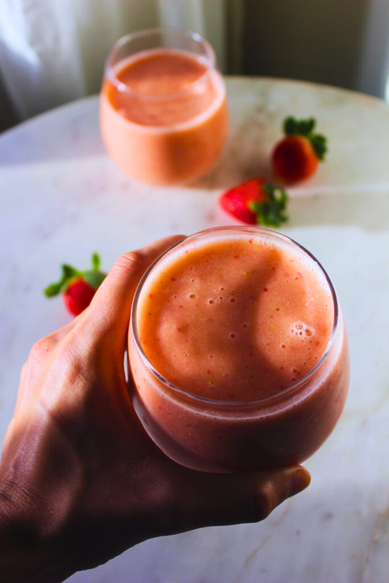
What's the distance to the clear glass tumbler near x=244, y=419 from the camera position (inches)?
13.0 inches
The point at x=97, y=312 closer than the red strawberry near x=298, y=151? Write 1 for yes and 0 for no.
1
How far is the strawberry near x=256, y=202 from where the picture was taken (inches)?
20.9 inches
Kindly provide the distance between the red strawberry near x=298, y=151 and the glass rim near x=250, y=402. I need it in inches.
10.4 inches
From this vantage point, how far off is the point at x=315, y=153 (inches)?
22.0 inches
